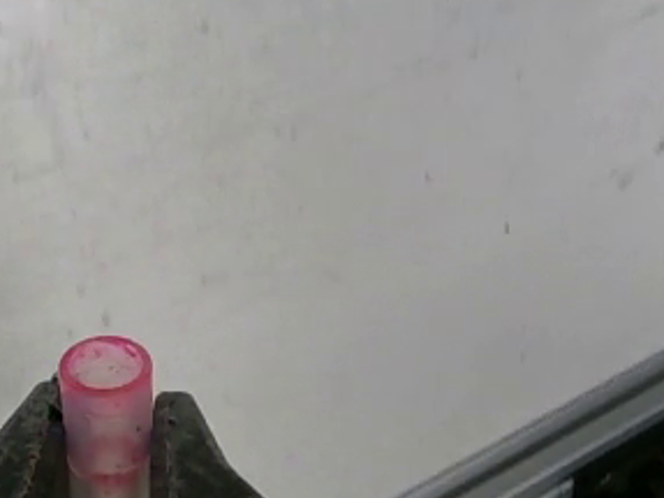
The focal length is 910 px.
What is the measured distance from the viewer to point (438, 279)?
28.1 cm

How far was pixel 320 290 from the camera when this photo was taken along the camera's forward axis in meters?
0.253

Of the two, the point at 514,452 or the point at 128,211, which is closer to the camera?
the point at 128,211

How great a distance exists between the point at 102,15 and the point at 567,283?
0.200 meters

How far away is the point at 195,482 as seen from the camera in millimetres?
98

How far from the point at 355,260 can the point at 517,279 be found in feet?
0.237

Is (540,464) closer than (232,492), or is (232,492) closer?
(232,492)

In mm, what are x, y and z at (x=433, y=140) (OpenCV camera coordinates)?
(25, -28, 249)

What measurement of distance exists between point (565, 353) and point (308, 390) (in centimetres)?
11.6

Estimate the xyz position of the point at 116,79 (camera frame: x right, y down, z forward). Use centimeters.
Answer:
(-4.4, -3.5, 18.4)

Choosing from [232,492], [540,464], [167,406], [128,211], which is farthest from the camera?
[540,464]

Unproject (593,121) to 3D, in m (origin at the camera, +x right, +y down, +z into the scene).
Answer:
(0.074, -0.036, 0.285)

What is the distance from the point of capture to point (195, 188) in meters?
0.210

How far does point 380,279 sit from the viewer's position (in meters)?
0.265

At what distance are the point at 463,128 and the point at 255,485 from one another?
0.404ft

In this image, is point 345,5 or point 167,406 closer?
point 167,406

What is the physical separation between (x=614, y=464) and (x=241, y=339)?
0.770 feet

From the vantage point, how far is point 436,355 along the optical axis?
11.86 inches

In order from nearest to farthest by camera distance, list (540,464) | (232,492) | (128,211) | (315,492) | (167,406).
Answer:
(232,492), (167,406), (128,211), (315,492), (540,464)

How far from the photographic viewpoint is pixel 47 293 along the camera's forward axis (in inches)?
7.86

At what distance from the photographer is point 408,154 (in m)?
0.246

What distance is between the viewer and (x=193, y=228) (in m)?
0.216

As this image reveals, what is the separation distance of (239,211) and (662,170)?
0.530 ft
